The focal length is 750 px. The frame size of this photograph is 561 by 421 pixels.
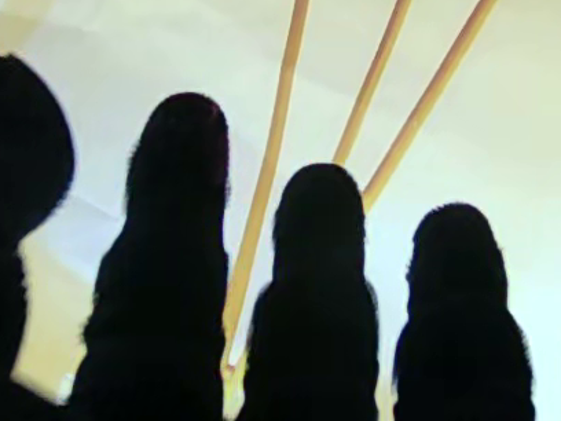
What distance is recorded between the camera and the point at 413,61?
0.56 meters

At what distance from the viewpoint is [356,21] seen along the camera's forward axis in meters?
0.57

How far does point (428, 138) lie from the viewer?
553 millimetres

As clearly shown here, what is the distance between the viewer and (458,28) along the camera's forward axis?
54.1cm

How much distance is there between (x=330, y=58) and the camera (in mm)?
578

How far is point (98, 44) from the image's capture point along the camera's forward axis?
0.63 m

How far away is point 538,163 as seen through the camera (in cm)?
52.4

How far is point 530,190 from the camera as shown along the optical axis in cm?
52.7

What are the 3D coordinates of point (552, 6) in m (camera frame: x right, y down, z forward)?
(0.189, -0.143, 0.516)

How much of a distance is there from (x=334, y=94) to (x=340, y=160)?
0.168 ft

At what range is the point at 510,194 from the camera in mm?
532

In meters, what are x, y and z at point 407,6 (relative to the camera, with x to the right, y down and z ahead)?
(0.095, -0.154, 0.555)

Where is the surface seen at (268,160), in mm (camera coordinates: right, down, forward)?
(-9, -41, 595)
